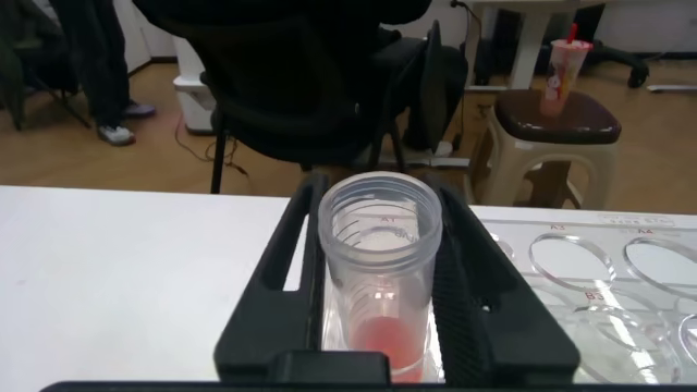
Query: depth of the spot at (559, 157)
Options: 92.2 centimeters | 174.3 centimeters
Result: 92.2 centimeters
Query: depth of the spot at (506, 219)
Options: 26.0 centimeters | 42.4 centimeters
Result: 26.0 centimeters
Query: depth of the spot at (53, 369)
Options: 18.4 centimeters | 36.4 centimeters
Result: 18.4 centimeters
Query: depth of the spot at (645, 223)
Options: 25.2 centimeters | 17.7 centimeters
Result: 25.2 centimeters
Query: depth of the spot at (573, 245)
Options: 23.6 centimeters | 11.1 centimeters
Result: 23.6 centimeters
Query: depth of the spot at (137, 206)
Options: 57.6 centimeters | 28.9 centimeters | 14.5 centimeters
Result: 28.9 centimeters
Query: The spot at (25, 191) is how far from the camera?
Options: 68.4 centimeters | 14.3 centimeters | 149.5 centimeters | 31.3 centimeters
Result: 31.3 centimeters
